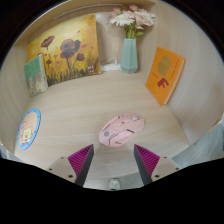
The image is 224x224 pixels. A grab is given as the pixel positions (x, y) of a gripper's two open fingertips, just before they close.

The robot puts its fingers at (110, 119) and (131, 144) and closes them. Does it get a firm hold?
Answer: Yes

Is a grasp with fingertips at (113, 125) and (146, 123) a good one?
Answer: No

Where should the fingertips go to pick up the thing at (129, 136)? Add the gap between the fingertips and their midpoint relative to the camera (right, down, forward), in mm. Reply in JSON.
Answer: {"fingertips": [[122, 113], [139, 138]], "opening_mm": 89, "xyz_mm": [48, 36, 227]}

